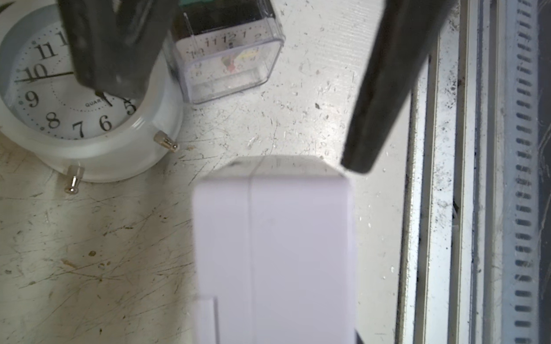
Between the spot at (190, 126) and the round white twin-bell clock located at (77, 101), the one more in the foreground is the round white twin-bell clock located at (77, 101).
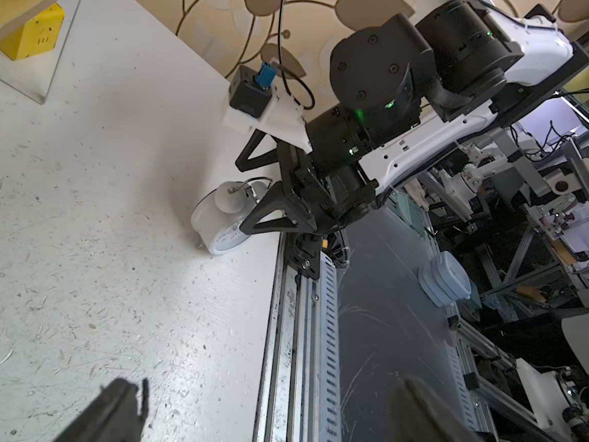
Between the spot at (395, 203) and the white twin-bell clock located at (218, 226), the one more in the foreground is the white twin-bell clock located at (218, 226).
